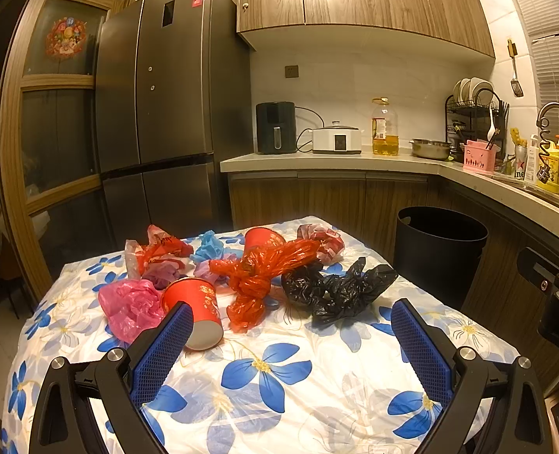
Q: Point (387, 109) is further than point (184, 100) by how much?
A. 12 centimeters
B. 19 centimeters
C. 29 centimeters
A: C
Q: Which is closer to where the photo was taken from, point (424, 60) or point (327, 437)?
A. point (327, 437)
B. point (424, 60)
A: A
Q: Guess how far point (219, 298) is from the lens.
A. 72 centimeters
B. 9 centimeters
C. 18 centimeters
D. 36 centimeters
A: D
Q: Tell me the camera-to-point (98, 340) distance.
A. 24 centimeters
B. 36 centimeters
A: A
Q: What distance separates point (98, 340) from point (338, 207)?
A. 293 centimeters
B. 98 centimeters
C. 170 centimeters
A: B
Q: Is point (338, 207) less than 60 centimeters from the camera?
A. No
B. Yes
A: A
